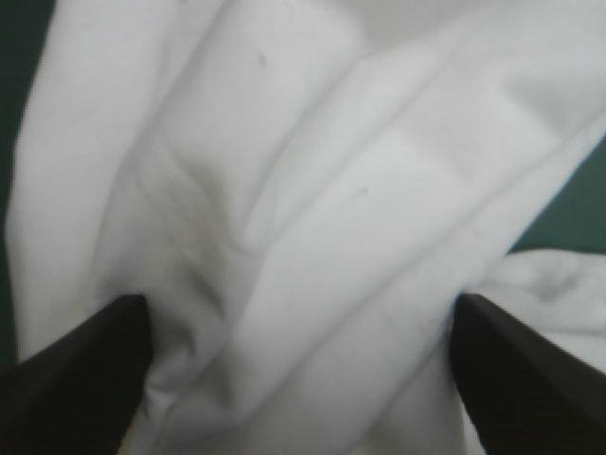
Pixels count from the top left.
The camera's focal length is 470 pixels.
From the viewpoint of this shot, is pixel (48, 218) under 2 inches away? No.
What's nearer the camera in this picture, pixel (62, 181) or pixel (103, 390)? Pixel (103, 390).
What's the distance from my viewpoint to pixel (199, 380)? In inches, please. Approximately 4.5 inches.
how far away is pixel (135, 41) from the camera in this shot
In inches, please. Approximately 4.8 inches.
How far from the camera would you say pixel (397, 193) is? In inches, please. Approximately 4.7 inches.
